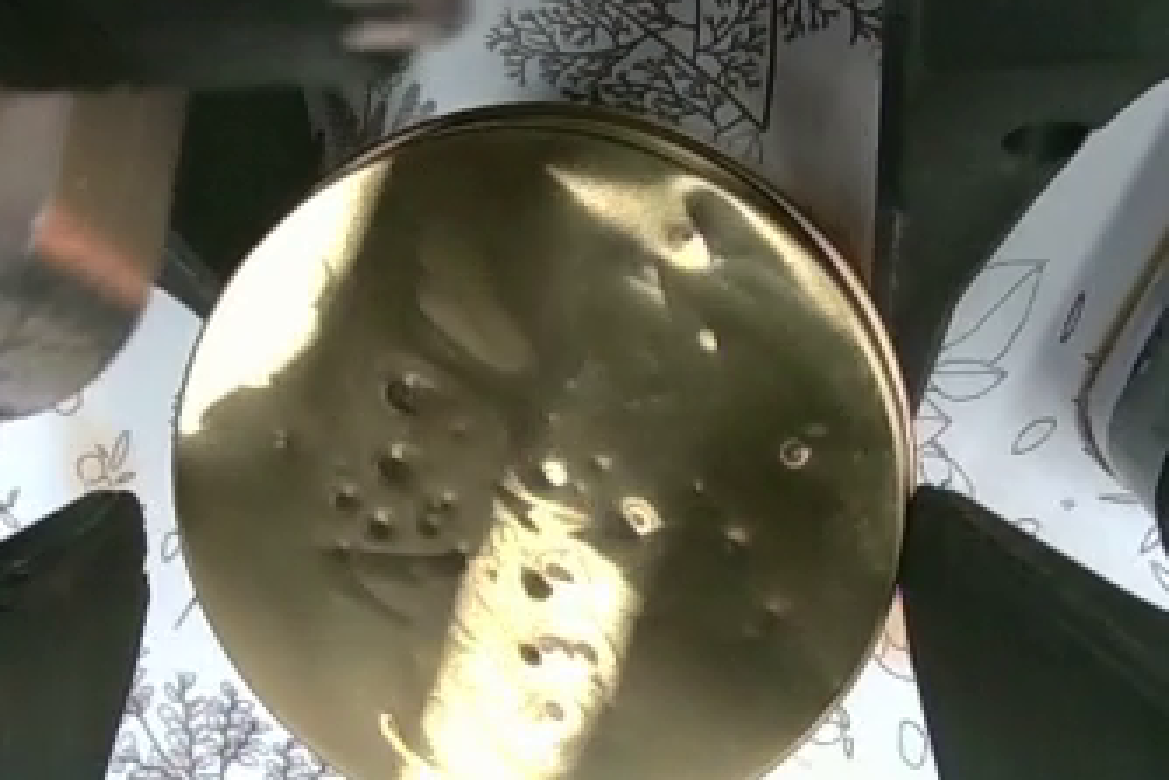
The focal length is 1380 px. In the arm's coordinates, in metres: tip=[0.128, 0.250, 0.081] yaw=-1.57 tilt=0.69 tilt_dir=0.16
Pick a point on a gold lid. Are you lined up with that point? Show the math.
Gold lid: at (544, 445)
Going straight down, the gripper lands at: (521, 523)
Gap right in the picture ≈ 0.003 m
Gap up in the picture ≈ 0.009 m
Picture right, in the arm's axes = (cos(yaw), sin(yaw)) = (cos(-1.57), sin(-1.57)) = (0.001, -1.000)
Picture up, in the arm's axes = (-sin(yaw), cos(yaw)) = (1.000, 0.001)
Move = gap right × picture right + gap up × picture up = 0.003 × (0.001, -1.000) + 0.009 × (1.000, 0.001) = (0.009, -0.003) m
New position = tip + move = (0.128, 0.250) + (0.009, -0.003) = (0.137, 0.247) m
Length of the move = √(0.009² + (-0.003)²) = 0.009 m
Lined up (within 0.02 m)? 0.009 < 0.02, so yes
